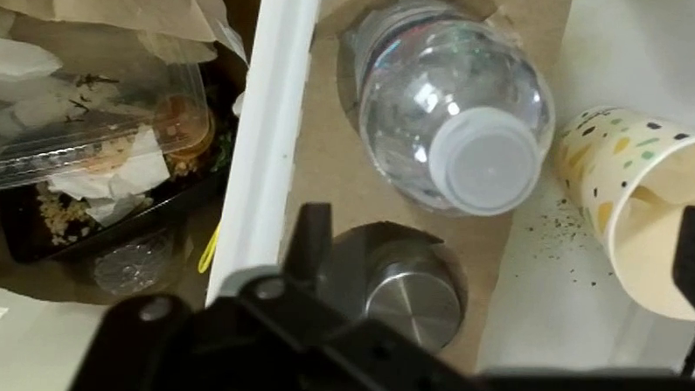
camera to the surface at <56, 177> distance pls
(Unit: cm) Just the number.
60.0

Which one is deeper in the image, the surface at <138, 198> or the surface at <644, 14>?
surface at <138, 198>

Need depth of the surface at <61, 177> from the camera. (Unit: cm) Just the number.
60.0

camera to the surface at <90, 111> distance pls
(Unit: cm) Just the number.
58.4

